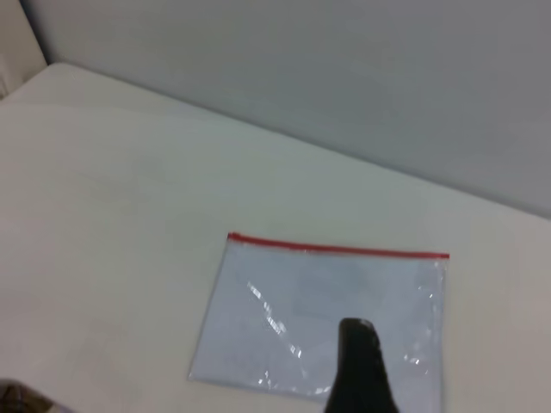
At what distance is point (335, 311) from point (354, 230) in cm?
14.7

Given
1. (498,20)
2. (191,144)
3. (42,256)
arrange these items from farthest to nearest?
(191,144), (42,256), (498,20)

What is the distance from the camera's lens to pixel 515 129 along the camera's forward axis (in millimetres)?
741

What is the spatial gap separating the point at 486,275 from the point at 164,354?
1.489ft

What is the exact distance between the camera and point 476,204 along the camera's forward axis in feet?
2.719

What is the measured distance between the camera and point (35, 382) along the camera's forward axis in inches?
25.88

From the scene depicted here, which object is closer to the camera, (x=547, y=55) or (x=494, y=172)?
(x=547, y=55)

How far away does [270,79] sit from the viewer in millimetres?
880

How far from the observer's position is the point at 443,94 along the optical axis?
74.8 centimetres

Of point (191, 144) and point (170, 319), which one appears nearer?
point (170, 319)

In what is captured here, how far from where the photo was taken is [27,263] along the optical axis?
2.537 ft

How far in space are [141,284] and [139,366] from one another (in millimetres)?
124

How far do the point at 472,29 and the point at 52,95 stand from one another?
2.549 ft

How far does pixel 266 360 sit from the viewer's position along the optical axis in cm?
66.8

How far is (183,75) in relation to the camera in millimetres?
973

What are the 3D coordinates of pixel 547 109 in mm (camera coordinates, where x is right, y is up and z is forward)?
(363, 133, 694)

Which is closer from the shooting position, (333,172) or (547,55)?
(547,55)

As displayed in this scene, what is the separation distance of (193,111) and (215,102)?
0.149 ft

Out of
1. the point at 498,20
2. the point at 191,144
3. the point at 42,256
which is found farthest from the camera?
the point at 191,144

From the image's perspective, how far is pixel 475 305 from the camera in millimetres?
711

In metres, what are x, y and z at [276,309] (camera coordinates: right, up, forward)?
(0.008, -0.135, 0.715)

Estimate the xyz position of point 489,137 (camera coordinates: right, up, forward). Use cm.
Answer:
(31.8, 10.8, 76.9)

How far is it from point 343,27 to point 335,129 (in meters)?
0.200
